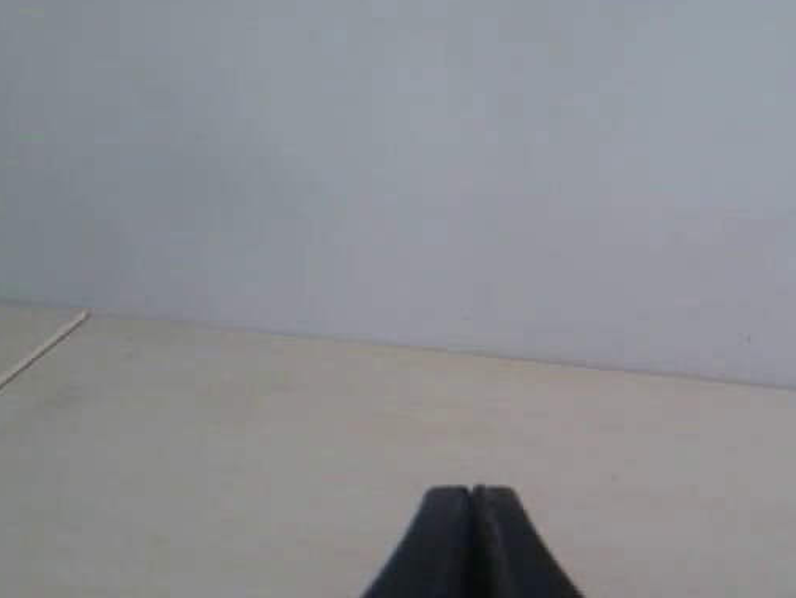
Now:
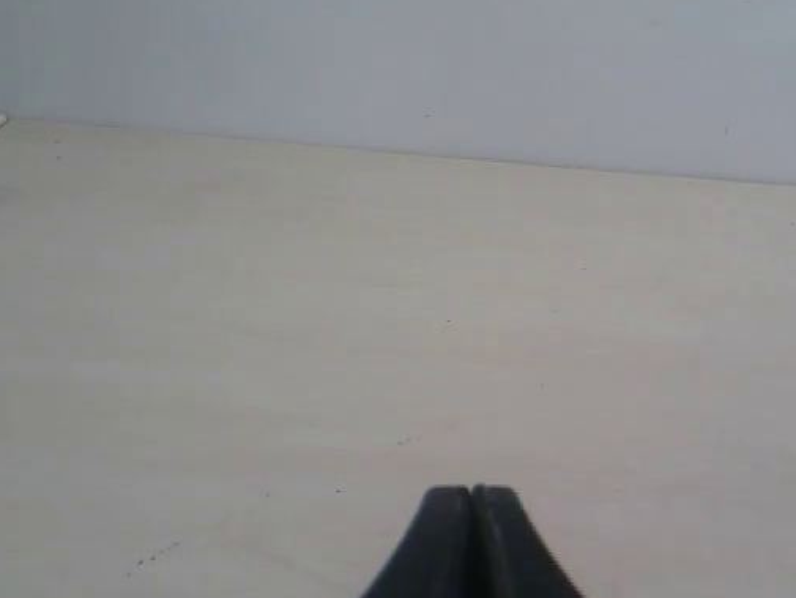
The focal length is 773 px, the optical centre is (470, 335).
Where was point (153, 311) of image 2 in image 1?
[206, 513]
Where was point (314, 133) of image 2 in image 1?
[362, 330]
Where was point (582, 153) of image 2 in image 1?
[610, 353]
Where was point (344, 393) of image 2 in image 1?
out of view
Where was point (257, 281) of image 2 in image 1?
[303, 482]
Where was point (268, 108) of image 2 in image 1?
[322, 308]
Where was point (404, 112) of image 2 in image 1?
[445, 314]
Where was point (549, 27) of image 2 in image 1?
[579, 245]
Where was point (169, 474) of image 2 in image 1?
out of view
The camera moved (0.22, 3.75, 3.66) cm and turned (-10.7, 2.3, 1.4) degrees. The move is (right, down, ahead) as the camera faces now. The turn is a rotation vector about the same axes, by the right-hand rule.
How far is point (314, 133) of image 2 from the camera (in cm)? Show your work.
Match in image 1: (362, 330)
Lens distortion: small
Without the rotation = (362, 330) rotated by (10.7, -2.3, -1.4) degrees = (326, 186)
Shift in y = 186 − 133 = 53 px
Pixels from centre = 186 − 335 = -149 px
Depth = (focal length × move down − pixels from centre × move ahead) / shift = (773 × 3.75 − (-149) × 3.66) / 53 = (2898.75 − (-545.34)) / 53 = 3444.09 / 53 = 65.0 cm
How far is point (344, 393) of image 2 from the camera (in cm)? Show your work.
Match in image 1: out of view, so can't triangulate
Depth by eye ≈ 40.6 cm
